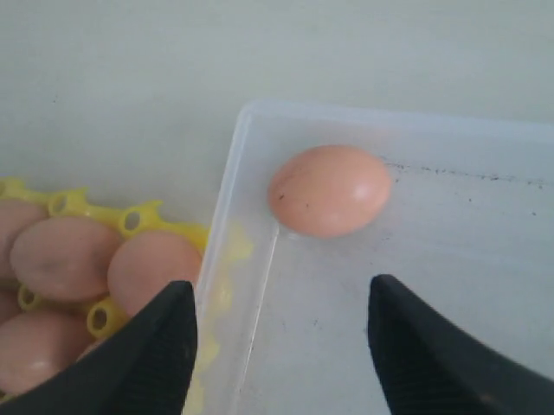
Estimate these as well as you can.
Query: Pixel (106, 74) — depth?
Options: 54 cm | 96 cm | 31 cm
Result: 31 cm
Query: Pixel (411, 224) — depth?
Options: 22 cm | 84 cm | 43 cm | 166 cm
Result: 22 cm
Query: Pixel (30, 147) — depth?
Options: 32 cm | 14 cm
Result: 32 cm
